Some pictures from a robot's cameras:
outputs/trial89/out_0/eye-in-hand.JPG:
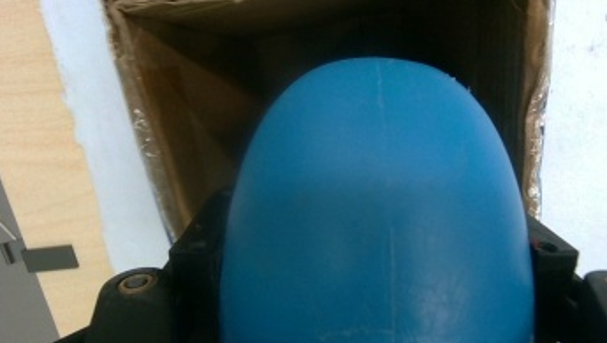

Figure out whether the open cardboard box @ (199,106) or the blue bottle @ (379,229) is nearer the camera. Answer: the blue bottle
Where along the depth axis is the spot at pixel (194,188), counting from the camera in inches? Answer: 4.2 in
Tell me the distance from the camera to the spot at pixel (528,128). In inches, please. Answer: 3.0 in
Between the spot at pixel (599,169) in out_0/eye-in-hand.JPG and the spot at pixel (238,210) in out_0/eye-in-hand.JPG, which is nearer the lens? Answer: the spot at pixel (238,210) in out_0/eye-in-hand.JPG
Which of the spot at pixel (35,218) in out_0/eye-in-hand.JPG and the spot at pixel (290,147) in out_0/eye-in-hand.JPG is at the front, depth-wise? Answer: the spot at pixel (290,147) in out_0/eye-in-hand.JPG
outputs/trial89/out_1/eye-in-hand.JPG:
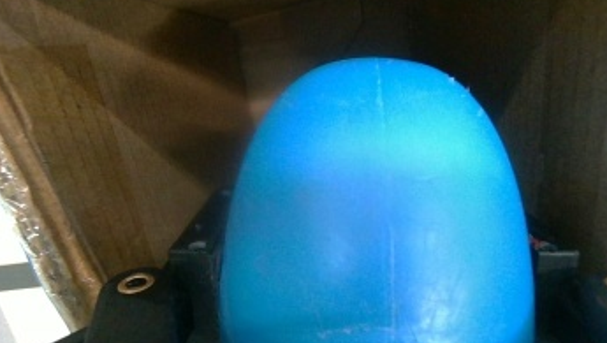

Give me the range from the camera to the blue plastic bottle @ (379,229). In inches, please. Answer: 2.6 in
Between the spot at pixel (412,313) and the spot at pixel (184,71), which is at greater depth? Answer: the spot at pixel (184,71)
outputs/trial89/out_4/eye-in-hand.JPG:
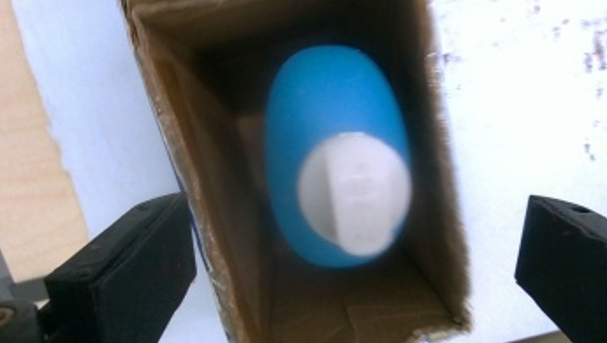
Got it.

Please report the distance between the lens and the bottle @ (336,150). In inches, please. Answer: 4.8 in
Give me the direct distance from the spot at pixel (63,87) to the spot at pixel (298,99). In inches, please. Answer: 9.8 in
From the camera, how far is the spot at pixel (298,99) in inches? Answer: 5.3 in
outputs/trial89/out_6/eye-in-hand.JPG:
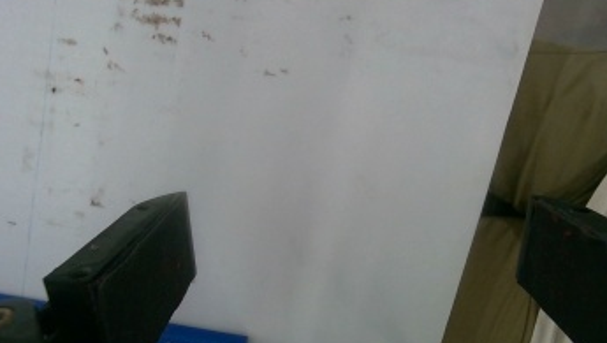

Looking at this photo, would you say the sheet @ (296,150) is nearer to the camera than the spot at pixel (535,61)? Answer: yes
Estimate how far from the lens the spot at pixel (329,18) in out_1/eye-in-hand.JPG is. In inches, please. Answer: 7.9 in
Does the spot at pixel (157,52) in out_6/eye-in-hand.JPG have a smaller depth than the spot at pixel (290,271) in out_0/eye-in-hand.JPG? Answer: no
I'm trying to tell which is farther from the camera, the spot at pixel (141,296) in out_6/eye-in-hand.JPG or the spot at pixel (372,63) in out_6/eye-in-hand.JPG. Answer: the spot at pixel (372,63) in out_6/eye-in-hand.JPG
